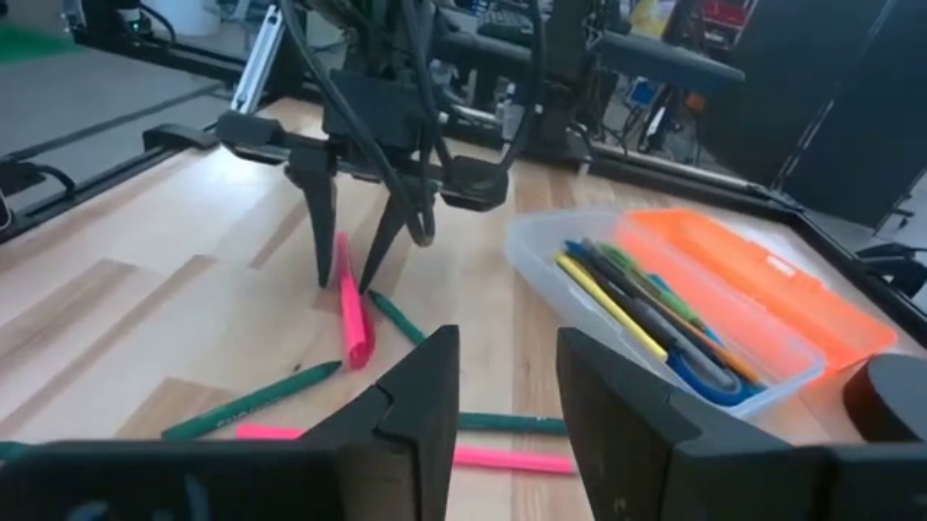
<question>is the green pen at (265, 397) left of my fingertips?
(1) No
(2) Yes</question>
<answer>2</answer>
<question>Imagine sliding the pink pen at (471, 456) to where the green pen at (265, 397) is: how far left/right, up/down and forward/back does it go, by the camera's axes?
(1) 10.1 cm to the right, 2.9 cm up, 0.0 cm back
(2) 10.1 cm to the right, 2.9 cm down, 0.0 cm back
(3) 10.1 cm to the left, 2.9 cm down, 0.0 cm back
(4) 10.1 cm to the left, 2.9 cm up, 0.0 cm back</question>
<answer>4</answer>
